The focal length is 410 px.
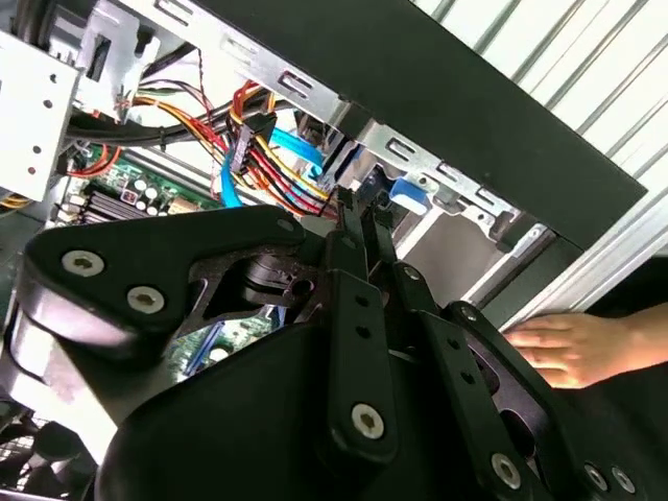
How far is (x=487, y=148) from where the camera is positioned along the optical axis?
159 millimetres

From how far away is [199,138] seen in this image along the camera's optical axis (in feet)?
0.803

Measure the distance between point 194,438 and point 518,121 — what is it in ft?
0.495

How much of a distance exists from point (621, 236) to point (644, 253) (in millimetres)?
38

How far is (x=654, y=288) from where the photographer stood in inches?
18.42

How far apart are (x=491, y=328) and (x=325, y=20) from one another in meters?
0.107

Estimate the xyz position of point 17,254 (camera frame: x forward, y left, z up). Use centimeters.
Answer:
(31.3, 24.2, -0.4)

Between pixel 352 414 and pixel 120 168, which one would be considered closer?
pixel 352 414

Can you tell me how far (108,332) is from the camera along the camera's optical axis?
64mm

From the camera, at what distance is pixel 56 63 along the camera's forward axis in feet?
0.462

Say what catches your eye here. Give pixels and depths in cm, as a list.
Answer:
- case wall (459, 113): 15.1 cm

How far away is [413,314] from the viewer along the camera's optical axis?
0.344 feet

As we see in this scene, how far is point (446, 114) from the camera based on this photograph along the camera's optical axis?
0.494ft

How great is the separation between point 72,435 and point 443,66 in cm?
39.6

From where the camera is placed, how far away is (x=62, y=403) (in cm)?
7.1

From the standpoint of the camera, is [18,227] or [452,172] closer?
[452,172]

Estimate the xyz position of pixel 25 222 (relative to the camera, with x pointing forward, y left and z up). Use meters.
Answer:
(0.335, 0.252, 0.021)
